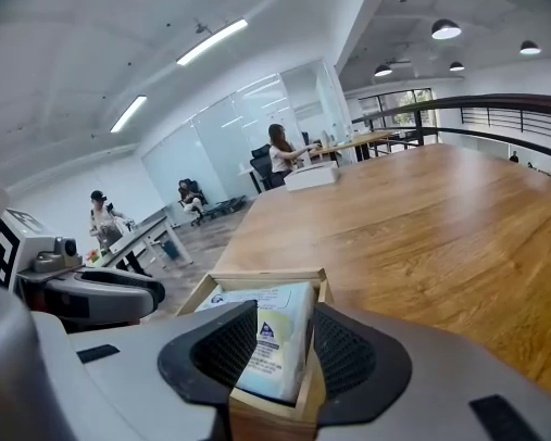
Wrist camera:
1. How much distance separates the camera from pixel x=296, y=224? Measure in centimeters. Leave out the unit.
41.2
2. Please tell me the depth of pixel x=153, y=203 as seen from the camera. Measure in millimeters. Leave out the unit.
4051
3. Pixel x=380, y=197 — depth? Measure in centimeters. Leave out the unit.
36.1
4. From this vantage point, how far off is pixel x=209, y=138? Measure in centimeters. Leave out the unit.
327.4
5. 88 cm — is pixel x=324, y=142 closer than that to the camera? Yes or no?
no
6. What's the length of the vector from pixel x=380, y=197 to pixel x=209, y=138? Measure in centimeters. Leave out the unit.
380.4
